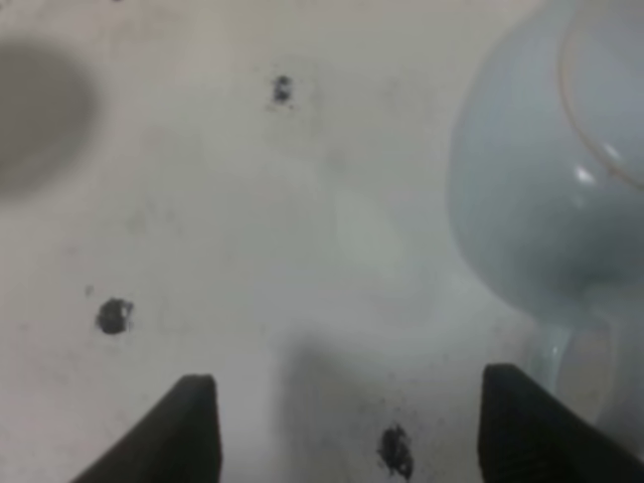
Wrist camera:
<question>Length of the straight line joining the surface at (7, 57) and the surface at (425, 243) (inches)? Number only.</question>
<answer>5.7</answer>
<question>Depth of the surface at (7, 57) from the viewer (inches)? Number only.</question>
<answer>7.8</answer>
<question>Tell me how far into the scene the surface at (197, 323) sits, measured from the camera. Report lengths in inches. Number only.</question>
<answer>6.7</answer>
